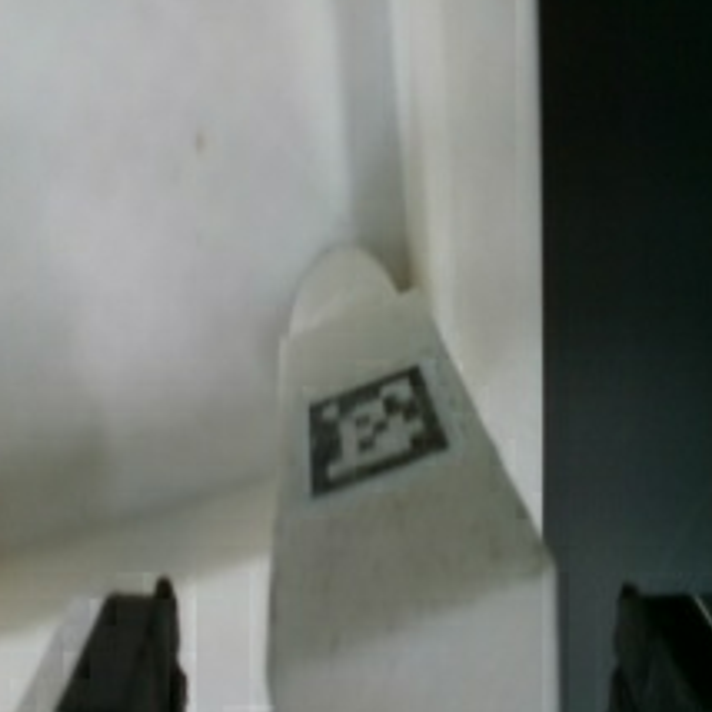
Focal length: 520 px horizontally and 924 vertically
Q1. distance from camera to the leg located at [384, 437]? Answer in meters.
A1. 0.080 m

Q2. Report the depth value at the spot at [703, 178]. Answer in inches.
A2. 6.1 in

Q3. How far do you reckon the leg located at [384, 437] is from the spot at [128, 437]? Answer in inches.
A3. 3.6 in

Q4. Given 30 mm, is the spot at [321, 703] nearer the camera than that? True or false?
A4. False

